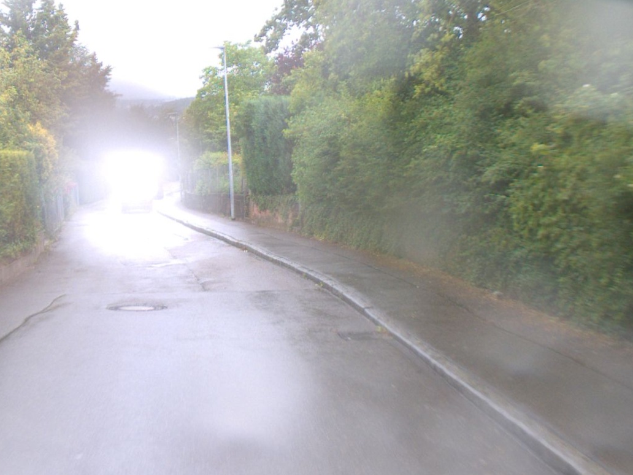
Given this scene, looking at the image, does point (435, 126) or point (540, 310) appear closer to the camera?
point (540, 310)

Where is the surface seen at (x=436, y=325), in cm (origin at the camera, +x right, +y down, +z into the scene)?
(122, 85, 1029)

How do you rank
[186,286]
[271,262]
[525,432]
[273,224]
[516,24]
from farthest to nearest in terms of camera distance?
[273,224], [271,262], [186,286], [516,24], [525,432]

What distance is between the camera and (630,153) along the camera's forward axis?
302 inches

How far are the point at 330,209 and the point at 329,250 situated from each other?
289 centimetres

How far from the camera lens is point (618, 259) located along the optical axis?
313 inches

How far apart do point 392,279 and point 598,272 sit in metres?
6.12

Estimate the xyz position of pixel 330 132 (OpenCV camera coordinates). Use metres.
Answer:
(0.28, -2.00, 19.84)

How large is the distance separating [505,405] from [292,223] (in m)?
20.2

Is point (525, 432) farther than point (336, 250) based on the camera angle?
No

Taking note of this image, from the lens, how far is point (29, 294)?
1456 centimetres

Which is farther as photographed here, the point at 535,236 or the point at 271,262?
the point at 271,262

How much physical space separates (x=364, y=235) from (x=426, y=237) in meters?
4.04

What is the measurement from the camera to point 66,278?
17.3m

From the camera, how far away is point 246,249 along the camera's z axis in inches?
918

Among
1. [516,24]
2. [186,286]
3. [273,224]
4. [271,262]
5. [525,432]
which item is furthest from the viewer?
[273,224]

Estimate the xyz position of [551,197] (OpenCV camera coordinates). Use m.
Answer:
(2.19, -0.36, 9.44)

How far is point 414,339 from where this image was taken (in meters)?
9.64

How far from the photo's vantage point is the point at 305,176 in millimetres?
23134

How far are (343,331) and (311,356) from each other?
5.89 feet

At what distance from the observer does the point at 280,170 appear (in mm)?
27154

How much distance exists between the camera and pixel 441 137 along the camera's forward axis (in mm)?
12290

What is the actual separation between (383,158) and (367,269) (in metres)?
2.14
